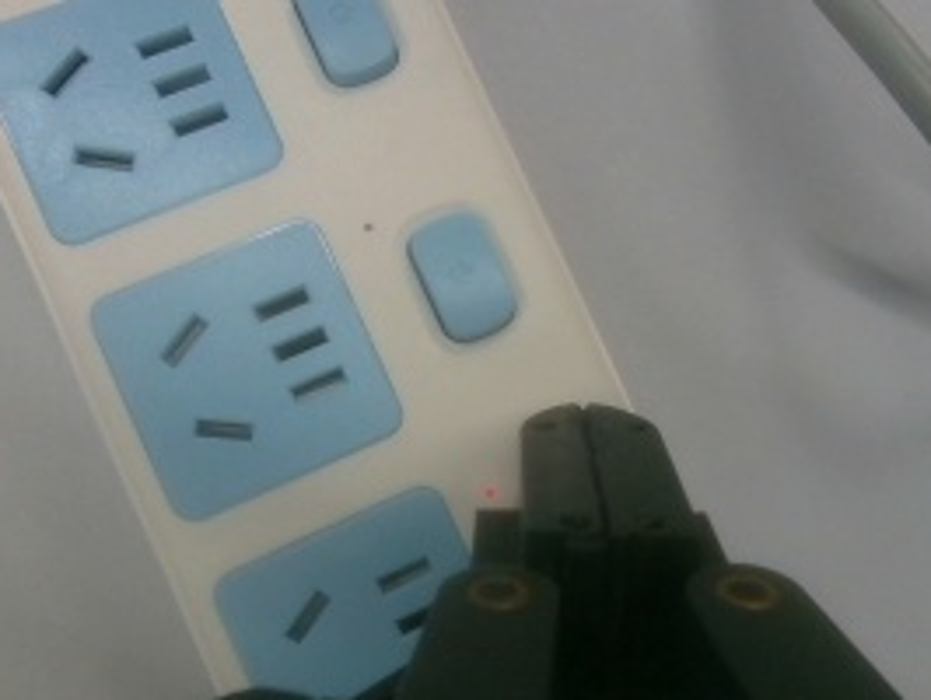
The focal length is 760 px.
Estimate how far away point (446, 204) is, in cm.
11.2
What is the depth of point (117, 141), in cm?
10.7
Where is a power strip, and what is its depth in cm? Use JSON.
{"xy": [246, 330], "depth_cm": 10.7}
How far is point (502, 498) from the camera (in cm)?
10.7
